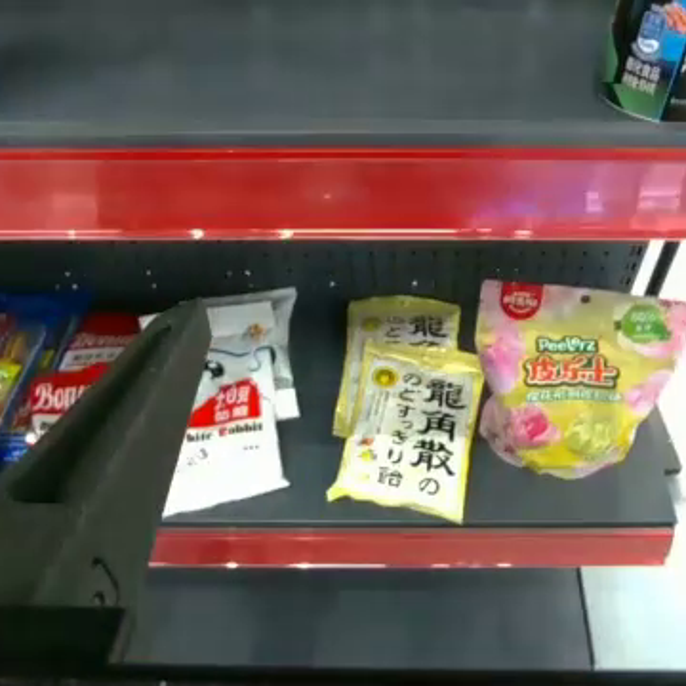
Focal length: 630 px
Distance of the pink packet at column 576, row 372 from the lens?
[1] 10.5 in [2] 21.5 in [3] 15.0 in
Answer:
[2] 21.5 in
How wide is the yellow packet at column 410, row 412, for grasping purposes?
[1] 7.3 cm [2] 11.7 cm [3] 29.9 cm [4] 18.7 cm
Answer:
[2] 11.7 cm
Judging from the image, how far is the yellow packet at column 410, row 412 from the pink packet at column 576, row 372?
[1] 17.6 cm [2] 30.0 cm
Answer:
[1] 17.6 cm
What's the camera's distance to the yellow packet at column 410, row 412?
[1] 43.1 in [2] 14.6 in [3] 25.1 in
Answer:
[3] 25.1 in
